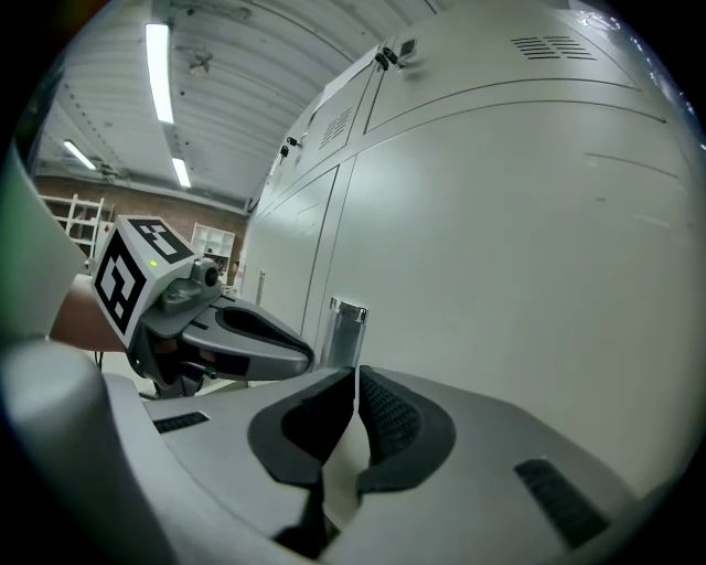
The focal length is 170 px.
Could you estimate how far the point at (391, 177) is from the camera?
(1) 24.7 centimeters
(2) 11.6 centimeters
2

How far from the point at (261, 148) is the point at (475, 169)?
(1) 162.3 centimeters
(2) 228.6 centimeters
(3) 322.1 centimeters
3

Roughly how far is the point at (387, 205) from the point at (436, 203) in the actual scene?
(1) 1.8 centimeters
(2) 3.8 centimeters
2

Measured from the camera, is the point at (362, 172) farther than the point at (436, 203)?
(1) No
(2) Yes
2

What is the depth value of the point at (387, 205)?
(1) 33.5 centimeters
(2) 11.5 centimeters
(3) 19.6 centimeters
2

